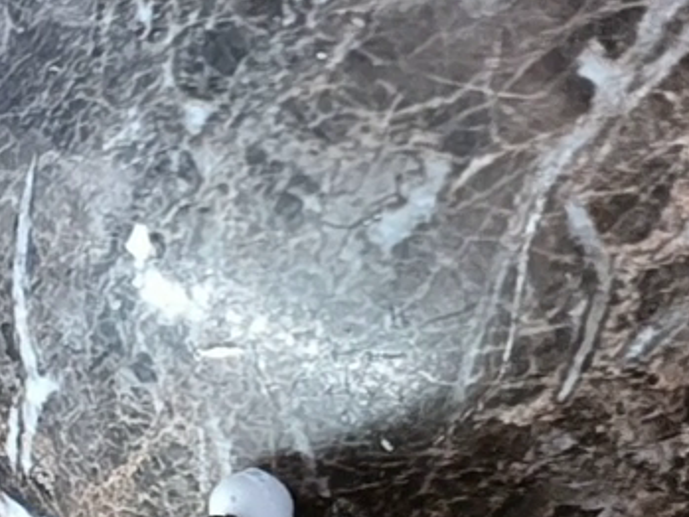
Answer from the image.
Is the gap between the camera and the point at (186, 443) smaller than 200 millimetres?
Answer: yes
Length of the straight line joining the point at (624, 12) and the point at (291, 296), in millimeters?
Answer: 61 millimetres
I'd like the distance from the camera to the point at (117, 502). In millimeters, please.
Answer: 125 millimetres
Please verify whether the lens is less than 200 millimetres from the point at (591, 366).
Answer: yes
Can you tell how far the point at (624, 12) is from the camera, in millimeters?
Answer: 74 millimetres
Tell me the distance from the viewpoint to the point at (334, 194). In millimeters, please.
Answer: 95 millimetres
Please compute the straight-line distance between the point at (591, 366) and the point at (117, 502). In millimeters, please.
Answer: 94 millimetres
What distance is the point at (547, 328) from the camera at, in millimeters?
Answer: 85 millimetres
